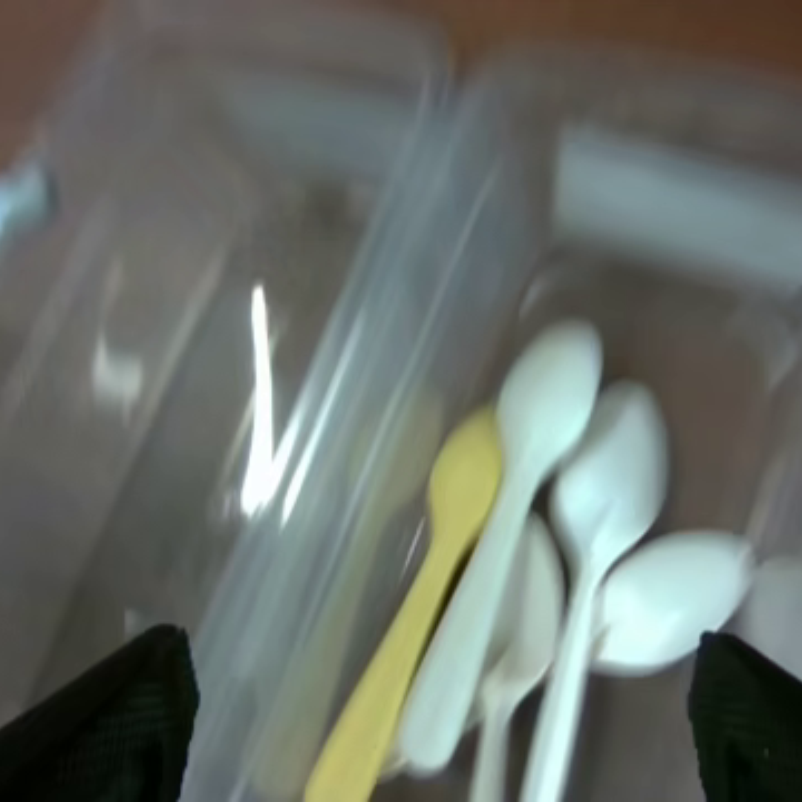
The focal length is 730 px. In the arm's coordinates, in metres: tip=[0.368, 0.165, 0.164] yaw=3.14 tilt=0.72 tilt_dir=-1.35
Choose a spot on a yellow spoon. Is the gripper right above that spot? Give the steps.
Yellow spoon: at (464, 477)
Going straight down, the gripper lands at: (530, 626)
Error right in the picture ~ -0.021 m
Error up in the picture ~ 0.048 m
Picture right, in the arm's axes = (cos(yaw), sin(yaw)) = (cos(3.14), sin(3.14)) = (-1.000, 0.002)
Picture up, in the arm's axes = (-sin(yaw), cos(yaw)) = (-0.002, -1.000)
Move = error right * picture right + error up * picture up = -0.021 * (-1.000, 0.002) + 0.048 * (-0.002, -1.000) = (0.021, -0.048) m
Target = tip + move = (0.368, 0.165) + (0.021, -0.048) = (0.389, 0.117) m
Length of the move = sqrt(0.021**2 + (-0.048)**2) = 0.052 m
Lined up (within 0.02 m)? 0.052 >= 0.02, so no
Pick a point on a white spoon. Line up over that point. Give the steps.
White spoon: at (553, 377)
Going straight down, the gripper lands at: (530, 626)
Error right in the picture ~ 0.011 m
Error up in the picture ~ 0.081 m
Picture right, in the arm's axes = (cos(yaw), sin(yaw)) = (cos(3.14), sin(3.14)) = (-1.000, 0.002)
Picture up, in the arm's axes = (-sin(yaw), cos(yaw)) = (-0.002, -1.000)
Move = error right * picture right + error up * picture up = 0.011 * (-1.000, 0.002) + 0.081 * (-0.002, -1.000) = (-0.011, -0.081) m
Target = tip + move = (0.368, 0.165) + (-0.011, -0.081) = (0.357, 0.084) m
Length of the move = sqrt((-0.011)**2 + (-0.081)**2) = 0.082 m
Lined up before moving (within 0.02 m)? 0.082 >= 0.02, so no
